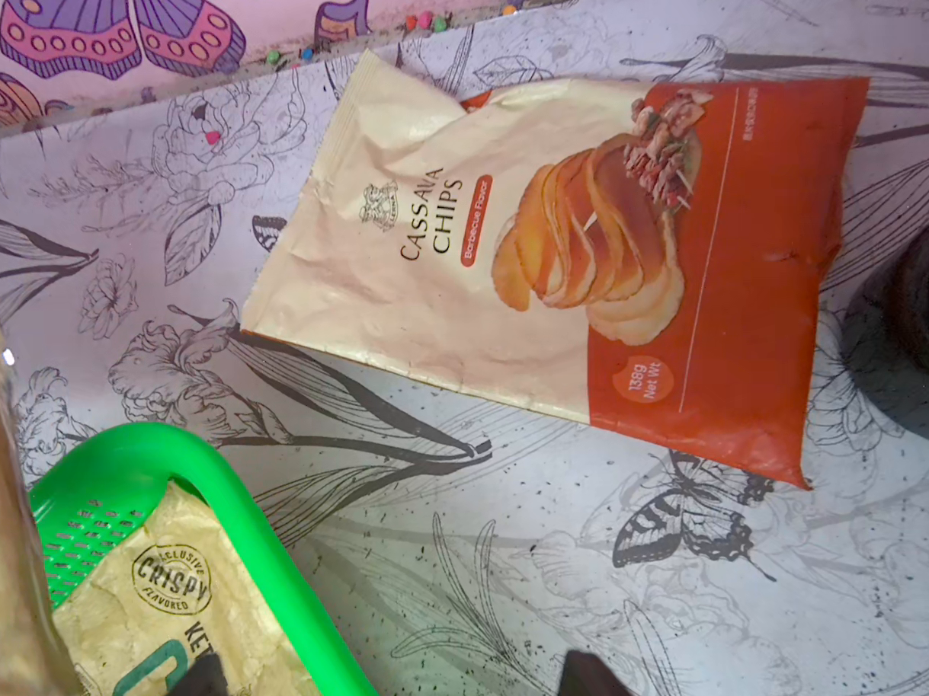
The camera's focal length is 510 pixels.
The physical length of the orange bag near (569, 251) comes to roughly 279 mm.
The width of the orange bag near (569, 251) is 182 mm.
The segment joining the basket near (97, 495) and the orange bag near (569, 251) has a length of 266 mm.
